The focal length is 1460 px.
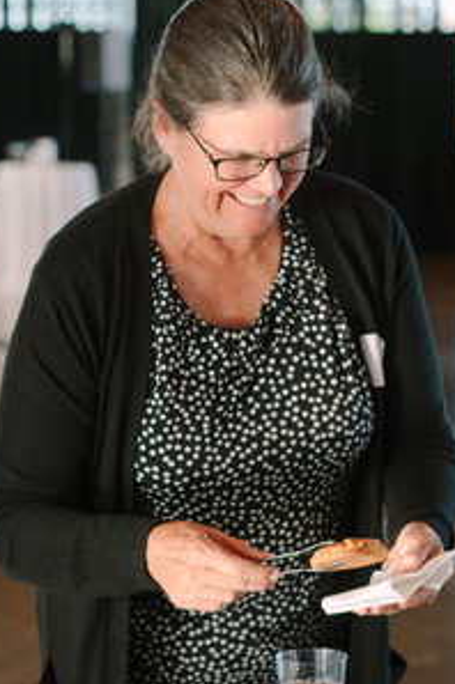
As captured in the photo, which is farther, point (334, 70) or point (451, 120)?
point (451, 120)

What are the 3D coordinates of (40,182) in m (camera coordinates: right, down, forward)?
(-1.72, -1.46, 13.74)

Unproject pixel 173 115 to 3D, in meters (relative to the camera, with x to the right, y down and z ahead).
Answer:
(-0.07, -0.28, 1.82)

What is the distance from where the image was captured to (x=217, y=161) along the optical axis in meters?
1.78

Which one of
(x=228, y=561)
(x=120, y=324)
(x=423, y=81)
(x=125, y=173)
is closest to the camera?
(x=228, y=561)

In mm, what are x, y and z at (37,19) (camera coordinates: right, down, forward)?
(-3430, -5828, 27306)

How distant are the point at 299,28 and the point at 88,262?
1.30ft

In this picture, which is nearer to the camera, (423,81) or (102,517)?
(102,517)

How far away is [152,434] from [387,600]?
19.5 inches

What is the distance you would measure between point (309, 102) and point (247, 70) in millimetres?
98

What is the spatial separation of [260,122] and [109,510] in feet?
1.78

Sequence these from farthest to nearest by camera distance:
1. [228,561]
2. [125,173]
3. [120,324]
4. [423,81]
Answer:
[423,81]
[125,173]
[120,324]
[228,561]

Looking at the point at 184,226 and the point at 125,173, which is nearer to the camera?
the point at 184,226

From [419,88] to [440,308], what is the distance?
22.3ft

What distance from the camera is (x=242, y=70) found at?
5.73 ft

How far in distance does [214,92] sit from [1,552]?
2.08ft

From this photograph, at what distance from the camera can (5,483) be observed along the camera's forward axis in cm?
188

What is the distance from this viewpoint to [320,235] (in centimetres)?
206

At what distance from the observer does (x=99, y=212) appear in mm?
1973

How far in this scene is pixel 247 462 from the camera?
1.94 m

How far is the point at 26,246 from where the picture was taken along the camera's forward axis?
13.8m

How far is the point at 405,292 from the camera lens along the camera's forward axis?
208 centimetres

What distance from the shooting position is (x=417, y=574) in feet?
5.19
